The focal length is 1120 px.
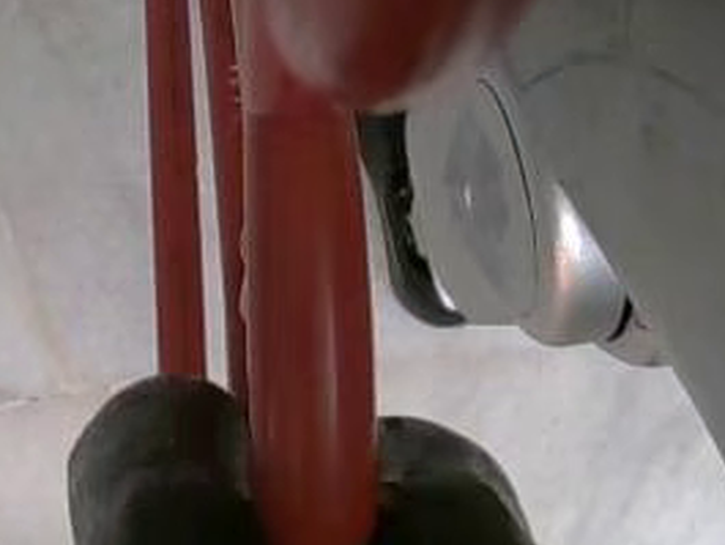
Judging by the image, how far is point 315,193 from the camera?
0.078 meters

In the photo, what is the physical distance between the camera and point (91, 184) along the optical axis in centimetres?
60.8

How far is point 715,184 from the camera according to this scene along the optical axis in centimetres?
16.3

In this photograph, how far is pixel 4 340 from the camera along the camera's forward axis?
621mm

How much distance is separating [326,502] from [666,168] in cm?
12.1

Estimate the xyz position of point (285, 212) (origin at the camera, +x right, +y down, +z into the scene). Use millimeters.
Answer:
(-5, -4, 77)

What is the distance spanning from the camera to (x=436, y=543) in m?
0.071

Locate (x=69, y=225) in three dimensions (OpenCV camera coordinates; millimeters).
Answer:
(-164, -27, 612)

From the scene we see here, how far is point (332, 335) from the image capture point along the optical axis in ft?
0.243

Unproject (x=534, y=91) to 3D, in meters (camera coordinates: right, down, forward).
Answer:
(0.034, -0.036, 0.231)

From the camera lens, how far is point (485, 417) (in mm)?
655

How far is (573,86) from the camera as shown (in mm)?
212

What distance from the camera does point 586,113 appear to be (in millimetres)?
207
